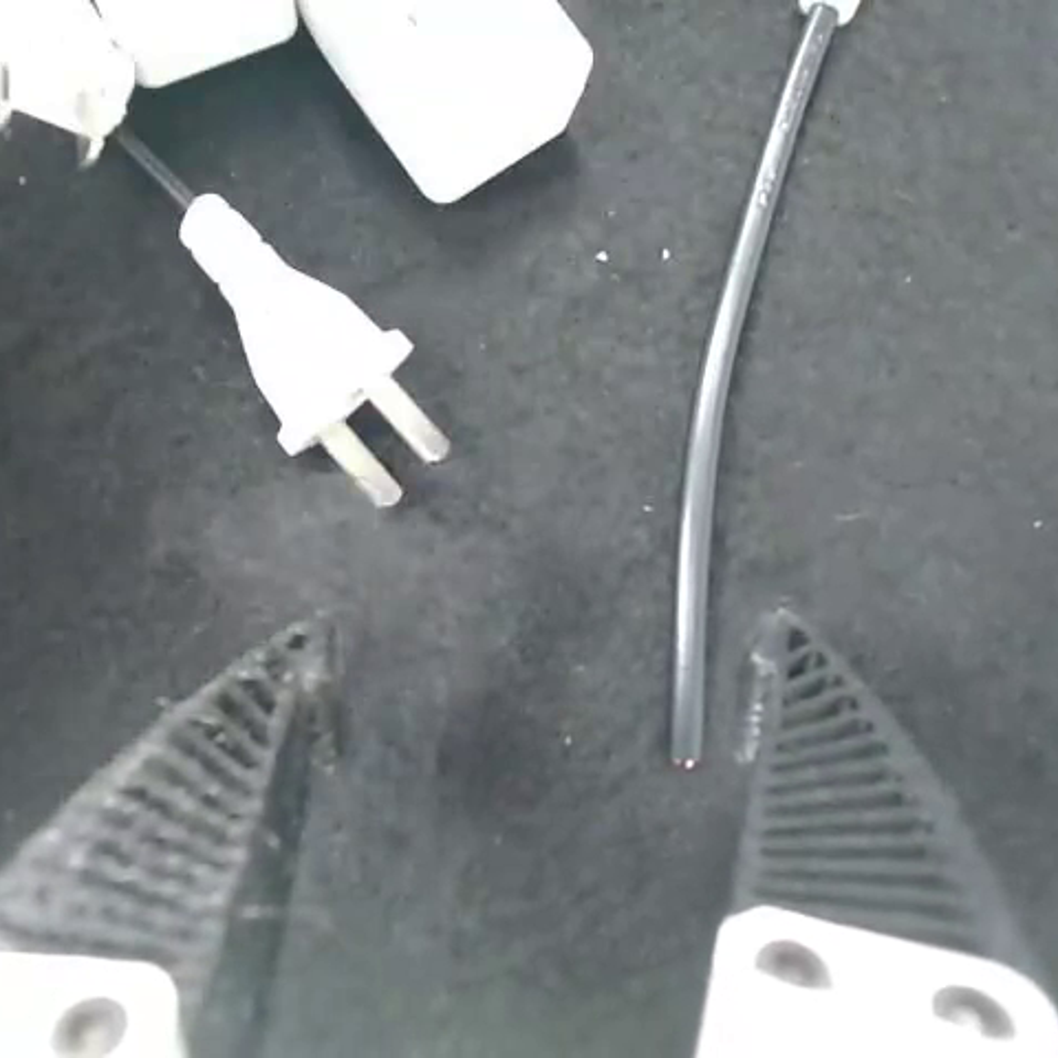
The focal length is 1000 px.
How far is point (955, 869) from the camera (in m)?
0.091
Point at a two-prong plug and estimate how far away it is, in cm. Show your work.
Pixel: (316, 360)
Edges: (252, 371), (367, 316)
Apparent span = √((367 − 252)² + (371 − 316)²) = 127 px
Actual span ≈ 2.0 cm
Depth = focal length × actual span ÷ apparent span = 1000 × 2.0 ÷ 127 = 15.7 cm
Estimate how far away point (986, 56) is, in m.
0.172
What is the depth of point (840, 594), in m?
0.158
